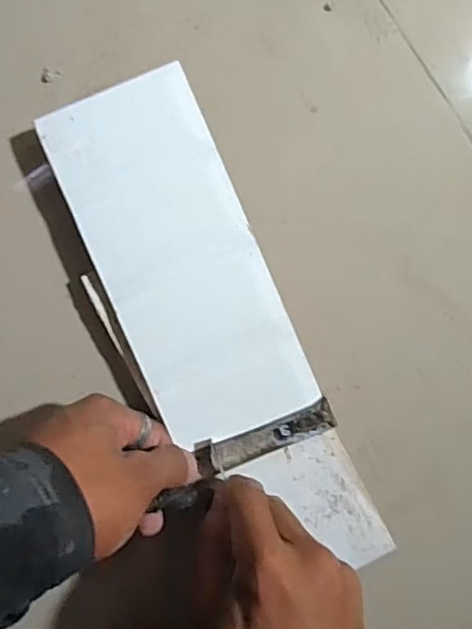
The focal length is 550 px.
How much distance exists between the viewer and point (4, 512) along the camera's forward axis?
245 mm

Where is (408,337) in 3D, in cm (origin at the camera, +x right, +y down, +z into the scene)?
(11.5, 1.2, 39.8)

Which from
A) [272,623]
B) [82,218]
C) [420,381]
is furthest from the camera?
[420,381]

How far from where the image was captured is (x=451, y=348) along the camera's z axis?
40.4 centimetres

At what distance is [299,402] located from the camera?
1.210 feet

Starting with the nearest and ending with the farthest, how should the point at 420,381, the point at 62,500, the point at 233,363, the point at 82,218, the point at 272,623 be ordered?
the point at 62,500, the point at 272,623, the point at 82,218, the point at 233,363, the point at 420,381

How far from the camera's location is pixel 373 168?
1.228ft

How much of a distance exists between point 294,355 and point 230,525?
105 millimetres

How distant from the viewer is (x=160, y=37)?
0.337m

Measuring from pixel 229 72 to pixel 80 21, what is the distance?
10.4cm

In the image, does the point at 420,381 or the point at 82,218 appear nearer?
the point at 82,218

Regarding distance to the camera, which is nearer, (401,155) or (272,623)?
(272,623)

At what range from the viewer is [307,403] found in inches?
14.53

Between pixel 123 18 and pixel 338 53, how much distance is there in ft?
0.478

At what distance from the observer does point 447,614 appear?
44.0 centimetres

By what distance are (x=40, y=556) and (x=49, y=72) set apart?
0.274 meters

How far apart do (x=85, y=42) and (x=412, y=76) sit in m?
0.221

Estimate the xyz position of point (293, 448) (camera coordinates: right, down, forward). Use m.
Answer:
(0.035, 0.083, 0.384)

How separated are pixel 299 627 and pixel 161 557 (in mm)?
129

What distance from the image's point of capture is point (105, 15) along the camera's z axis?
1.077 ft

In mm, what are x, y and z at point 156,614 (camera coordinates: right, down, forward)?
(-53, 183, 382)

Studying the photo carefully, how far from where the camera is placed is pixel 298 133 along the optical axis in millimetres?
362
